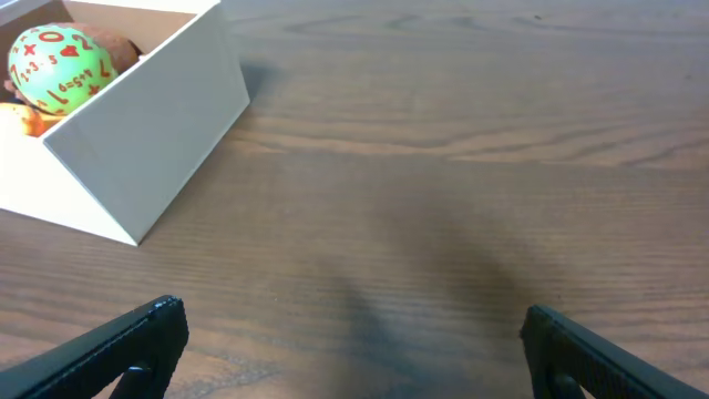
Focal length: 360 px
**Question:** In the hand cam, gripper up or down to aim squarely at the yellow toy at pixel column 23, row 121?
**Answer:** up

**Question:** Is the green ball-like toy at pixel column 60, row 67 positioned to the left or right of the gripper in this frame?
**Answer:** left

**Question:** How big is the sideways gap from the hand to the yellow toy at pixel column 23, row 121, and which way, in centimeters? Digits only. Positive means right.
**Answer:** -21.5

**Question:** Would the gripper still be short of the green ball-like toy at pixel column 60, row 67 after advancing 30 cm in the direction it points?
**Answer:** No.

**Question:** What is the depth value of the yellow toy at pixel column 23, row 121, in centimeters? Digits only.
**Answer:** 23.3

